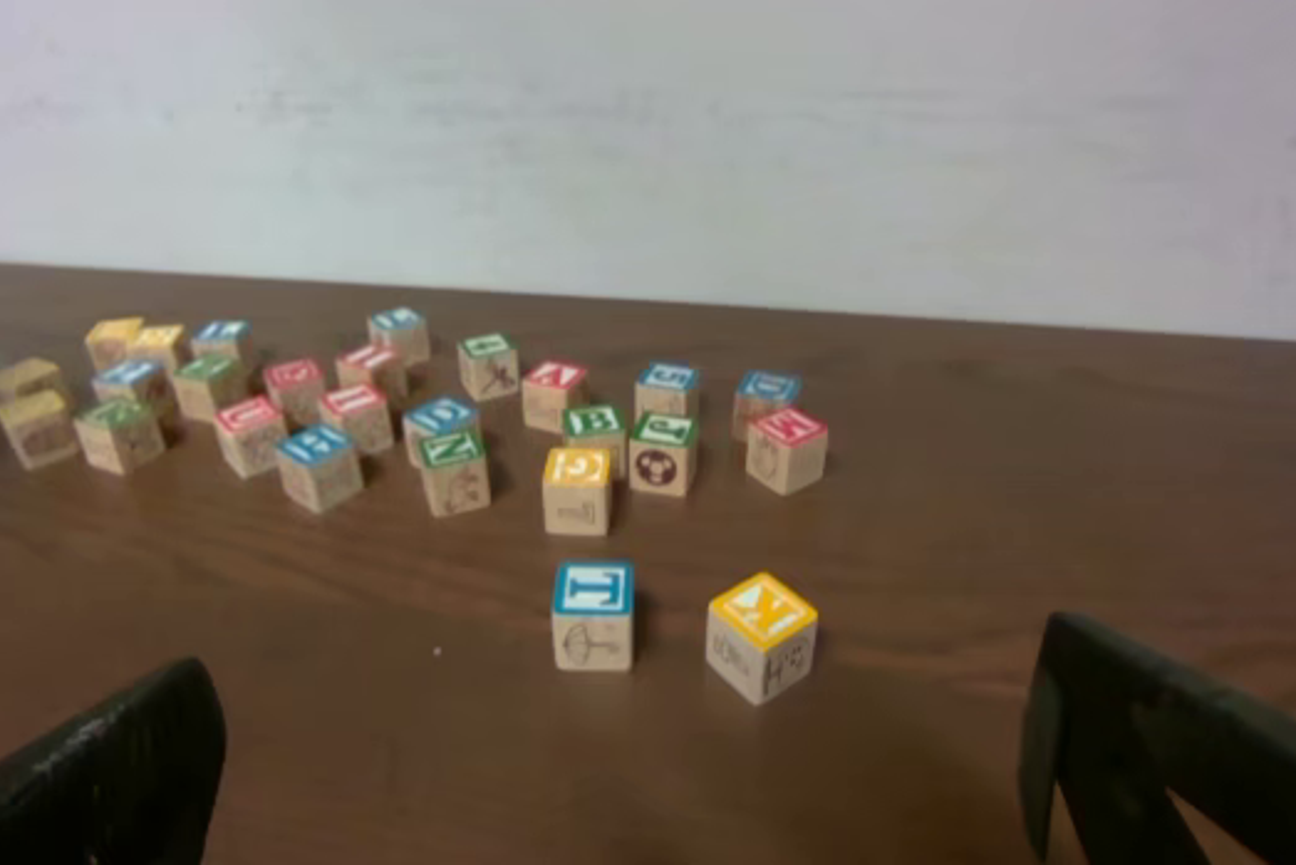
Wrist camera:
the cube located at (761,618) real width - 1.8 inches
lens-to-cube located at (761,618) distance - 11.7 inches
